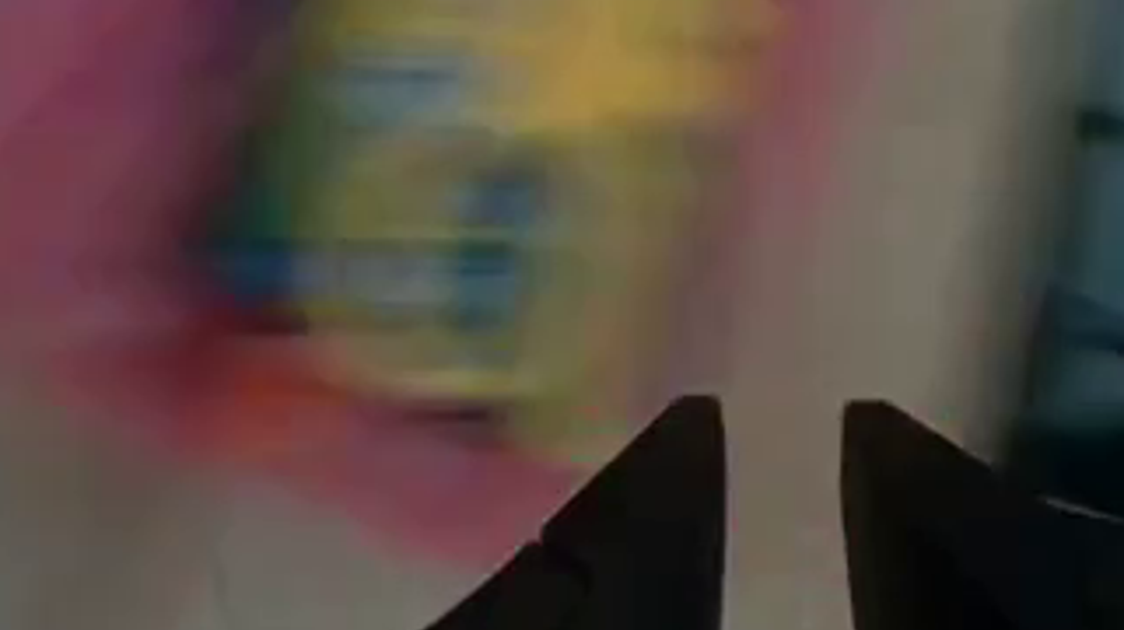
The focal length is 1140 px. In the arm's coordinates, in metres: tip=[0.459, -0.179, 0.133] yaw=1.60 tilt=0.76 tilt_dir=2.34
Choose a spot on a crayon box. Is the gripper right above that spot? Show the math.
Crayon box: at (474, 113)
Spot straight below the gripper: (351, 441)
Error right in the picture ≈ 0.021 m
Error up in the picture ≈ 0.065 m
Picture right, in the arm's axes = (cos(yaw), sin(yaw)) = (cos(1.60), sin(1.60)) = (-0.029, 1.000)
Picture up, in the arm's axes = (-sin(yaw), cos(yaw)) = (-1.000, -0.029)
Move = error right × picture right + error up × picture up = 0.021 × (-0.029, 1.000) + 0.065 × (-1.000, -0.029) = (-0.066, 0.019) m
Target = tip + move = (0.459, -0.179) + (-0.066, 0.019) = (0.393, -0.160) m
Length of the move = √((-0.066)² + 0.019²) = 0.069 m
Lined up (within 0.02 m)? 0.069 ≥ 0.02, so no
